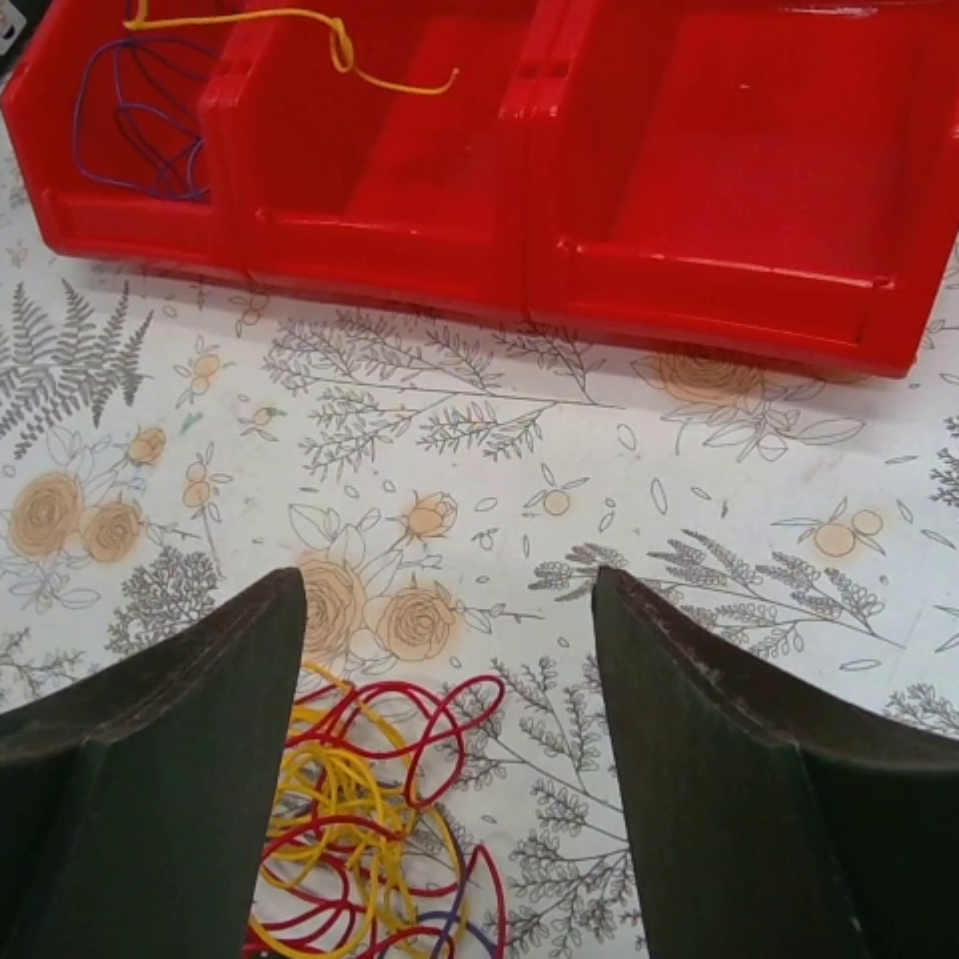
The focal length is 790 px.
> how far is the red tray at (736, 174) away from the gripper tips
Distance is 22.6 cm.
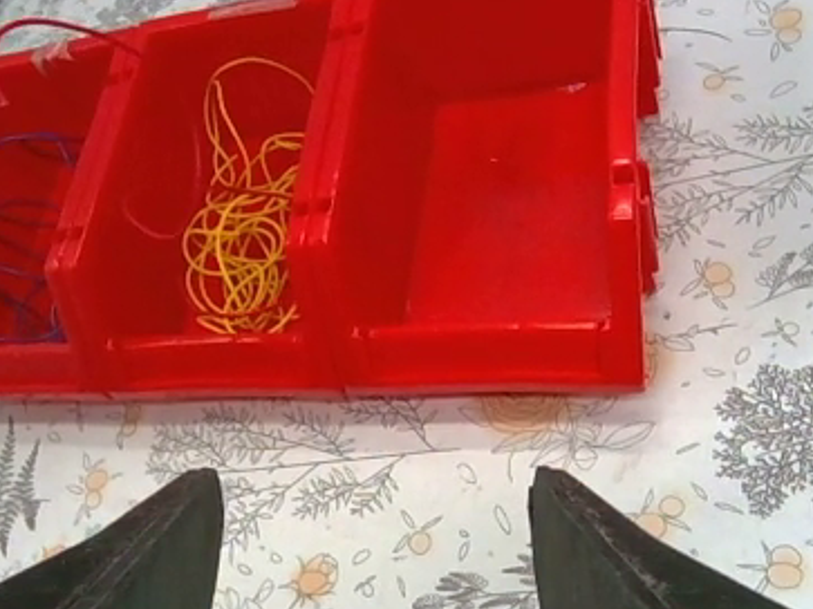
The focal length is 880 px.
> how far is the red tray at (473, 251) away from the gripper tips
Distance is 26.1 cm.
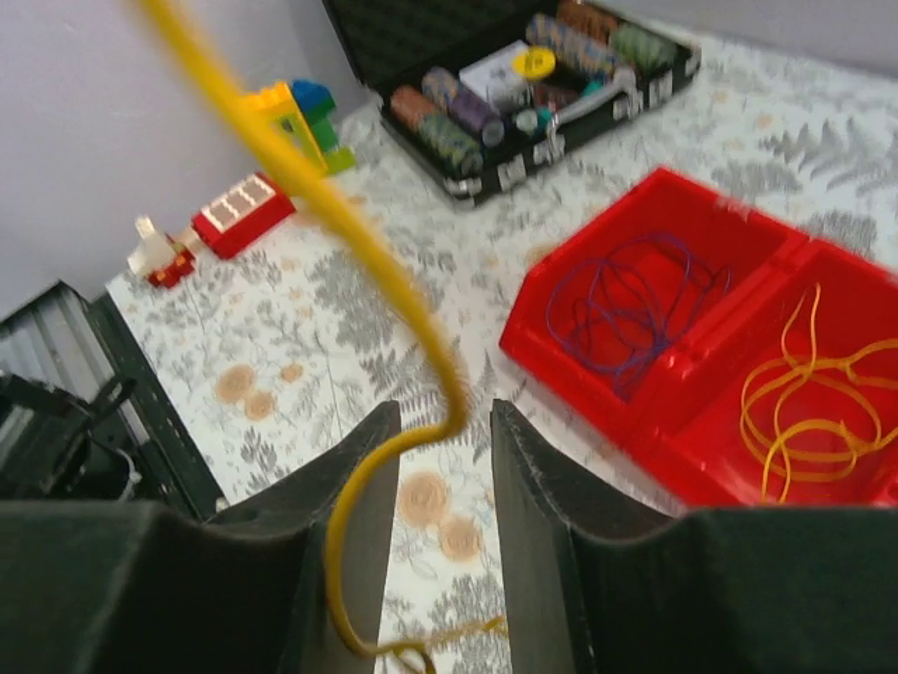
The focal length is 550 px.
> how far is the red tray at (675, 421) away from the gripper tips
Distance is 24.8 cm.
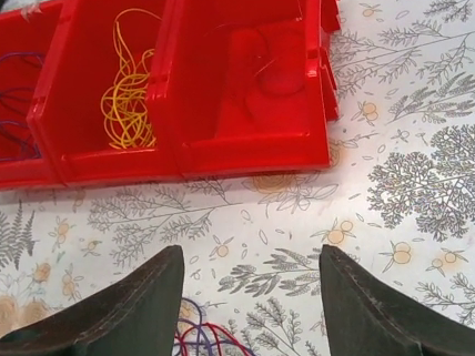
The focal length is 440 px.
> how far is the red tray at (243, 8) away from the gripper tips
Distance is 31.2 cm.
